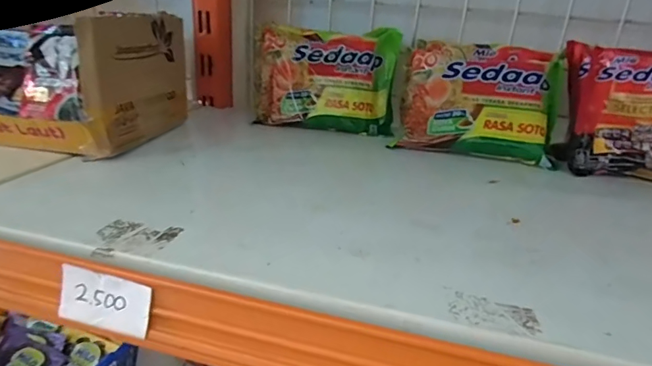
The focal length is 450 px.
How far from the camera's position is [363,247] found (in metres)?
0.255

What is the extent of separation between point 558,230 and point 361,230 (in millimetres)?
129

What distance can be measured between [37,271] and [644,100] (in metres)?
0.455

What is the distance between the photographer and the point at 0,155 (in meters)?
0.355

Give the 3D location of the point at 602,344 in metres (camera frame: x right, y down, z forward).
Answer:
(0.117, 0.068, 0.188)

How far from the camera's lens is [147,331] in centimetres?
22.1

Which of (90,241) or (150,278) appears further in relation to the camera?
(90,241)

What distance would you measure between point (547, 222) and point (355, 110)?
227mm

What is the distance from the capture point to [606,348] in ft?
0.609

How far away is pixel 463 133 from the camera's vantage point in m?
0.407

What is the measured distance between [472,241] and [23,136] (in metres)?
0.349

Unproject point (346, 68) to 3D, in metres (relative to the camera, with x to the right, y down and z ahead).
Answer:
(0.021, -0.119, 0.465)

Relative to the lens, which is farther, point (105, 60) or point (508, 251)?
point (105, 60)

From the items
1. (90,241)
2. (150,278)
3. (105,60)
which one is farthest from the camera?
(105,60)

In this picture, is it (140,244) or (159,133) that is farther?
(159,133)

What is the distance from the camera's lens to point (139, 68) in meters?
0.387

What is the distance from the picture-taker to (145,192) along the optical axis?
0.306 meters

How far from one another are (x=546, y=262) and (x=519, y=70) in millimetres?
225

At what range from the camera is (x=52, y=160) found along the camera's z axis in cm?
35.6

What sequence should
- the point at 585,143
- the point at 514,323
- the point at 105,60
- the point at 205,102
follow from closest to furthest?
1. the point at 514,323
2. the point at 105,60
3. the point at 585,143
4. the point at 205,102

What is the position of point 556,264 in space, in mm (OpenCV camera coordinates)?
(128, 46, 248)

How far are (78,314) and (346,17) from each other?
0.416 metres

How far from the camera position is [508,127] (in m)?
0.399
